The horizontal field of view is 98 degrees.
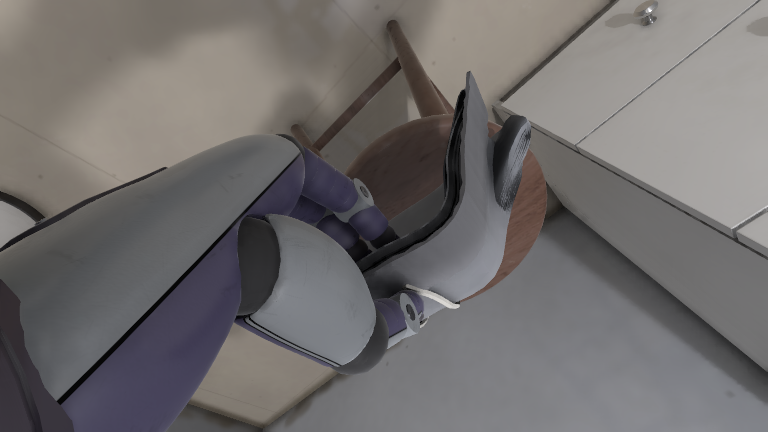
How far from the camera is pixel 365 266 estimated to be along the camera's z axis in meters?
0.173

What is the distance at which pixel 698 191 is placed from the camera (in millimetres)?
363

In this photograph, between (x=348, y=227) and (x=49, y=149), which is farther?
(x=49, y=149)

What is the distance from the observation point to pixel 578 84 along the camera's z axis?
1.993 feet

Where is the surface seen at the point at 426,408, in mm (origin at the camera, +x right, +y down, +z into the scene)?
(118, 536, 933)

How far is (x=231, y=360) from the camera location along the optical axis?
3.793 ft

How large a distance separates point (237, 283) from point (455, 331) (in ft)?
3.397

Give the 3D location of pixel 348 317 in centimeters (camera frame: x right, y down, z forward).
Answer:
(-1.0, 2.9, 9.5)

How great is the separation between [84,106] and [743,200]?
1.065 m

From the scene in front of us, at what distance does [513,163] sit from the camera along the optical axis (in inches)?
8.31

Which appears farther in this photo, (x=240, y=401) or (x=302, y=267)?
(x=240, y=401)

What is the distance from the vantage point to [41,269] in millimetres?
49

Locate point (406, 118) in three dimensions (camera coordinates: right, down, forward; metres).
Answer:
(0.054, -0.235, 0.809)

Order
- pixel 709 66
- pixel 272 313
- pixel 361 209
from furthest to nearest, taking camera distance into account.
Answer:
1. pixel 709 66
2. pixel 361 209
3. pixel 272 313

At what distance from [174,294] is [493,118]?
88.2cm

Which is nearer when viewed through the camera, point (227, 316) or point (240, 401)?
point (227, 316)

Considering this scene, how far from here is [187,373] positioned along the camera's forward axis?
0.058 metres

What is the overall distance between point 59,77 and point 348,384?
1.153 meters

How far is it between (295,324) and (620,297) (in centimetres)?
89.2

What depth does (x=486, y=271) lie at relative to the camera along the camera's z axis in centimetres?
19.8

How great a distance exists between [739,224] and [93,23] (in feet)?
3.309

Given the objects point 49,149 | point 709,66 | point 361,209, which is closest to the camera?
point 361,209

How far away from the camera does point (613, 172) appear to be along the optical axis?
0.473 metres
